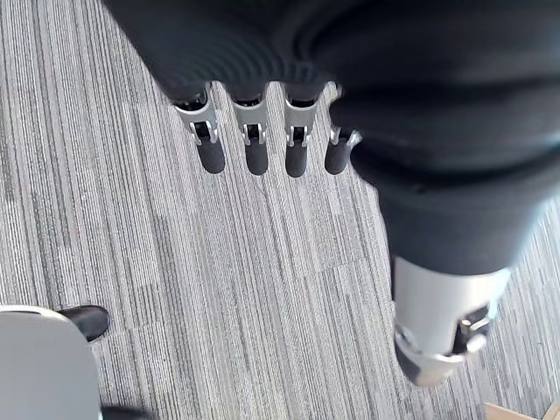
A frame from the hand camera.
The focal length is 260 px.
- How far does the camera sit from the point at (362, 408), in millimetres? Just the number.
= 750
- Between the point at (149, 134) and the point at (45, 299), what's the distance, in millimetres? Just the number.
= 360
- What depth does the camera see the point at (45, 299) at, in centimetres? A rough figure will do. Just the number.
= 45
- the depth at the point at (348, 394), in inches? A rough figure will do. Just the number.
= 29
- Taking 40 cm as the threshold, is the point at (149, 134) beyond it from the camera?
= yes
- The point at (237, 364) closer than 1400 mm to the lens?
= yes
